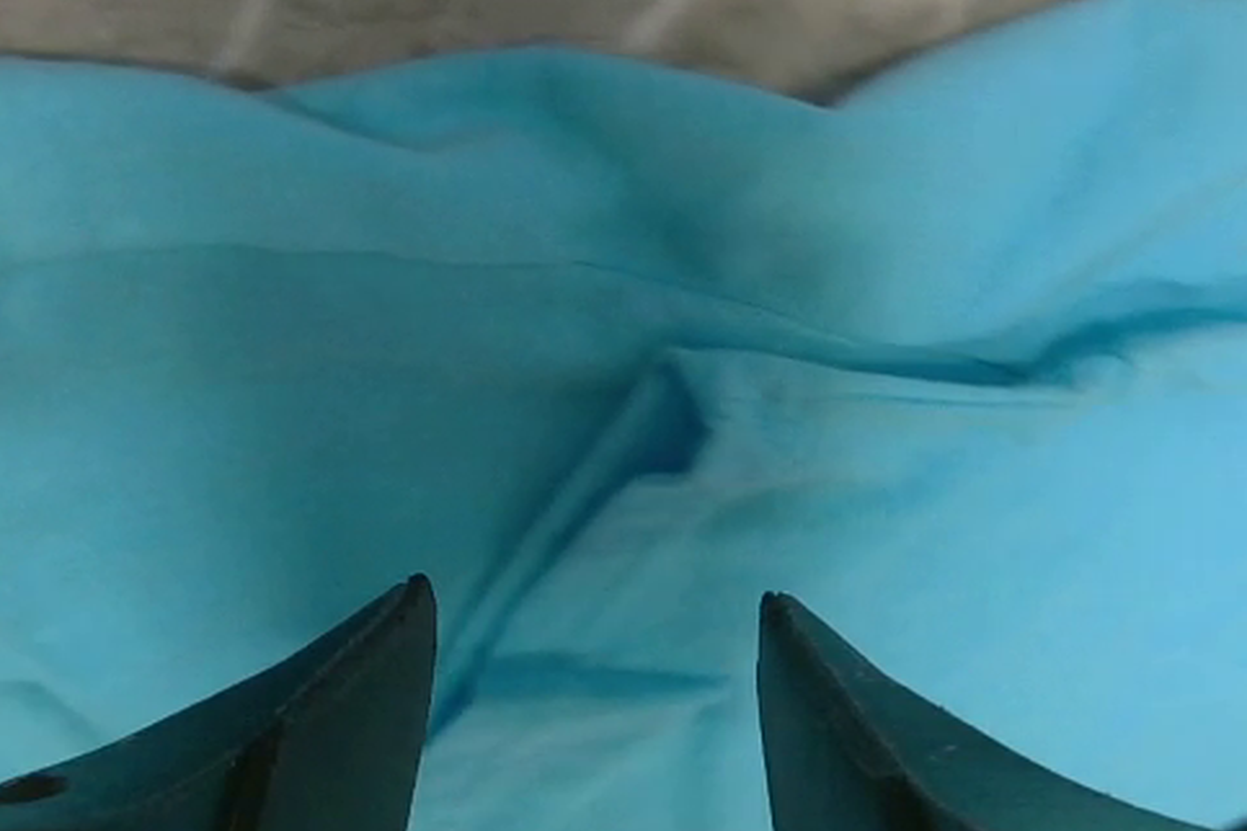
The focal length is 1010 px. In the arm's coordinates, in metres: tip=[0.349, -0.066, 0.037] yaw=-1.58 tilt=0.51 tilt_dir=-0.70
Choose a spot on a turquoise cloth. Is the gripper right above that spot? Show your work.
Turquoise cloth: at (1041, 357)
Where the gripper would land: (557, 546)
Error right in the image ≈ 0.087 m
Error up in the image ≈ 0.025 m
Image right, in the arm's axes = (cos(yaw), sin(yaw)) = (cos(-1.58), sin(-1.58)) = (-0.009, -1.000)
Image up, in the arm's axes = (-sin(yaw), cos(yaw)) = (1.000, -0.009)
Move = error right * image right + error up * image up = 0.087 * (-0.009, -1.000) + 0.025 * (1.000, -0.009) = (0.024, -0.087) m
Goal = tip + move = (0.349, -0.066) + (0.024, -0.087) = (0.373, -0.153) m
Distance to move = sqrt(0.024^2 + (-0.087)^2) = 0.090 m
Lined up (within 0.02 m)? 0.090 >= 0.02, so no
